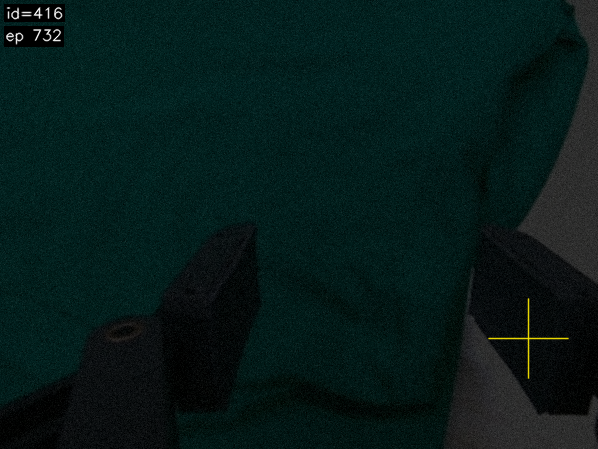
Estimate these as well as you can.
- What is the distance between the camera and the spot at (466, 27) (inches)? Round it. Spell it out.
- Seven inches
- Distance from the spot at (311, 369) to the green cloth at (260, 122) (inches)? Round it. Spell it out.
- Four inches
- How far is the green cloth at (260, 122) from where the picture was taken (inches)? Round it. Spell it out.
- Seven inches
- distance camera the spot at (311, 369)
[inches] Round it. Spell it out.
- Five inches
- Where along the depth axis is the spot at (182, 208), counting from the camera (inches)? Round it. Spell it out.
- Seven inches
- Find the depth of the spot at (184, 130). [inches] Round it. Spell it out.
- Seven inches
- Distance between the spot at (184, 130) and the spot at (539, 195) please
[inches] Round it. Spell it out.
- Six inches
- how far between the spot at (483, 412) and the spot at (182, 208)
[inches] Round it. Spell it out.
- Five inches
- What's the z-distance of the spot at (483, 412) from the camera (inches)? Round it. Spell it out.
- Four inches
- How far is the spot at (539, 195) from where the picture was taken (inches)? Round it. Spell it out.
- Six inches
